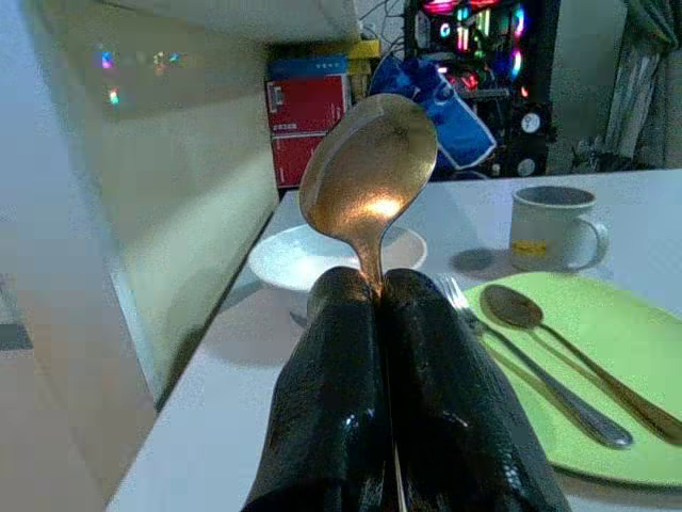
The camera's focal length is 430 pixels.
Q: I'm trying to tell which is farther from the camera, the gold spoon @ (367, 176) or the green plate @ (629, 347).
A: the green plate
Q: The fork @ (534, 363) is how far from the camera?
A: 0.309 m
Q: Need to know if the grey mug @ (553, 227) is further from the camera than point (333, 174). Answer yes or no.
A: yes
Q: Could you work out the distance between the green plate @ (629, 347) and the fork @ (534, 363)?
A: 0.080 m
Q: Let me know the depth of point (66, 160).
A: 0.274 m
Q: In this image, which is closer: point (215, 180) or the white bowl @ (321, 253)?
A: the white bowl @ (321, 253)
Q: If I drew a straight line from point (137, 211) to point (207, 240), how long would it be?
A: 0.143 m
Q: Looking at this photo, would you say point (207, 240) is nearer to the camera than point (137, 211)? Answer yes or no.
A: no
